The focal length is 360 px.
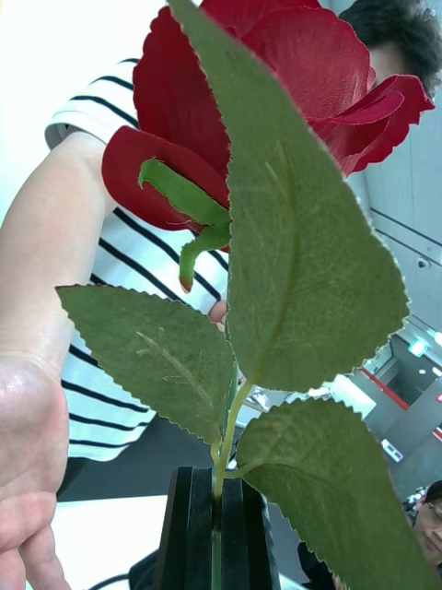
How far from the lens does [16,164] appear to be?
1481mm

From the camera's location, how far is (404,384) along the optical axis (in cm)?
500.6

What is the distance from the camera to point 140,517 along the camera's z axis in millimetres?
711

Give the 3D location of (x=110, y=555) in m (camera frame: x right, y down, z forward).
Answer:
(-0.176, 0.425, 0.582)

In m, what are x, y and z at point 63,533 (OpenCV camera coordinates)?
(-0.238, 0.366, 0.548)

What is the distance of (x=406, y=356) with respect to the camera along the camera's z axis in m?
5.119

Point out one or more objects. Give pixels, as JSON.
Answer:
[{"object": "striped sleeve", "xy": [137, 276]}]

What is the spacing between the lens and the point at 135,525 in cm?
68.5

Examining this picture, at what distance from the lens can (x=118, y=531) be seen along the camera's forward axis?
0.636 m

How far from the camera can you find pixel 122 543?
2.041 ft

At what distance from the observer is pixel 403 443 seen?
469.5 cm
